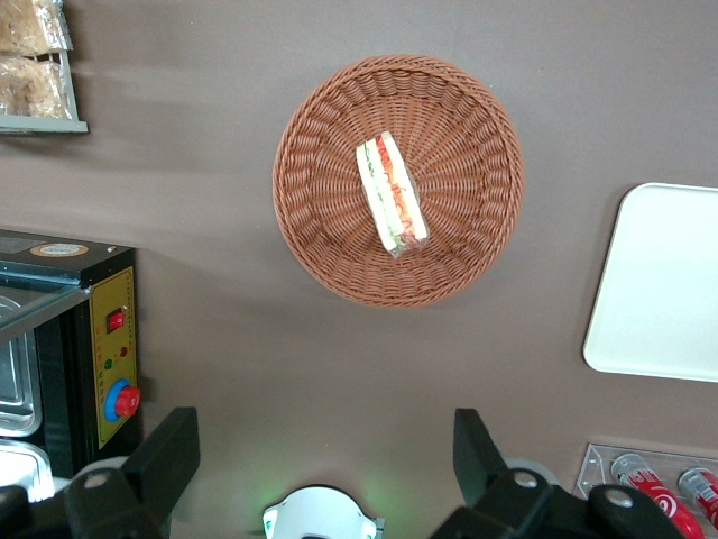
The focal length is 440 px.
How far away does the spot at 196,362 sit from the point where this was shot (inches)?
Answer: Looks like 26 in.
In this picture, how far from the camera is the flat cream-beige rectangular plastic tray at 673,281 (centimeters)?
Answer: The flat cream-beige rectangular plastic tray at 673,281 sits about 58 cm away.
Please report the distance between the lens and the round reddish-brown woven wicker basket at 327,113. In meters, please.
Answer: It's 0.51 m away.
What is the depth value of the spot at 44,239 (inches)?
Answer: I'd estimate 23 in.
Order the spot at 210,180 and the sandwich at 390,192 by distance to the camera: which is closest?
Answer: Closer: the sandwich at 390,192
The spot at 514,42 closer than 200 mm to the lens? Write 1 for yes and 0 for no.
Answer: 0
